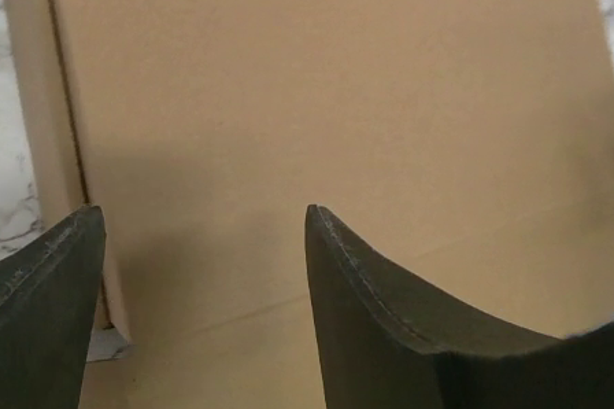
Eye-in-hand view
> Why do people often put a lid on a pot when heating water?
A lid keeps the heat in, so the water boils faster.
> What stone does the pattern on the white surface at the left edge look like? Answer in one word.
Marble
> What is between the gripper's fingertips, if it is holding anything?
Nothing, it's empty
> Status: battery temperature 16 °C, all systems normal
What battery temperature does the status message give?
The battery temperature is 16 °C.
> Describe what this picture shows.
Two dark gripper fingers are in front of a plain brown cardboard box that sits on a white surface with grey veins.
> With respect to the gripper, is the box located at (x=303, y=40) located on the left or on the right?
For the box located at (x=303, y=40), it's right.
